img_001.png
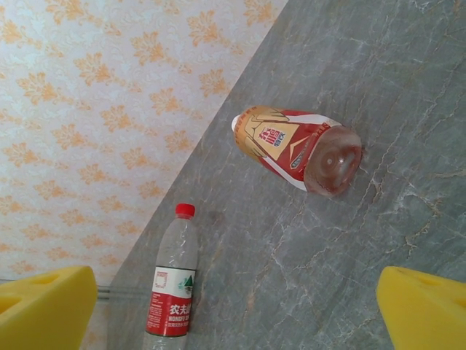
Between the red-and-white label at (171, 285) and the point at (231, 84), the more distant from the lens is the point at (231, 84).
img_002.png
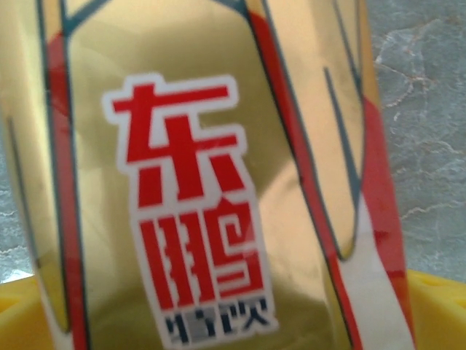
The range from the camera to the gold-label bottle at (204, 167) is 4 centimeters.
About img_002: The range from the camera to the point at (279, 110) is 4 centimeters.
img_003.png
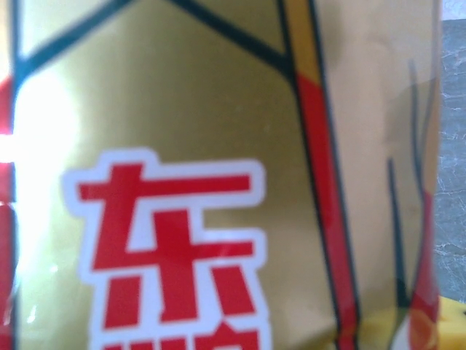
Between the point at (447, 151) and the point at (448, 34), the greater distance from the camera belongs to the point at (448, 34).
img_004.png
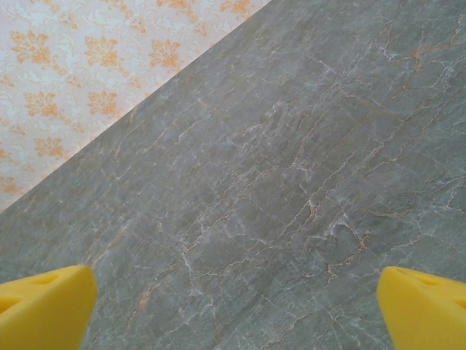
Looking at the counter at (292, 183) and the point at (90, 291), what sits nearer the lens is the point at (90, 291).
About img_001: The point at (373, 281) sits 23 centimeters from the camera.
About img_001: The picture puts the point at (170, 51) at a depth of 47 centimeters.
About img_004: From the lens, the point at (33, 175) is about 57 centimeters away.
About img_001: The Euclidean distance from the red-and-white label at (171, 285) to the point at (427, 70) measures 39 centimeters.
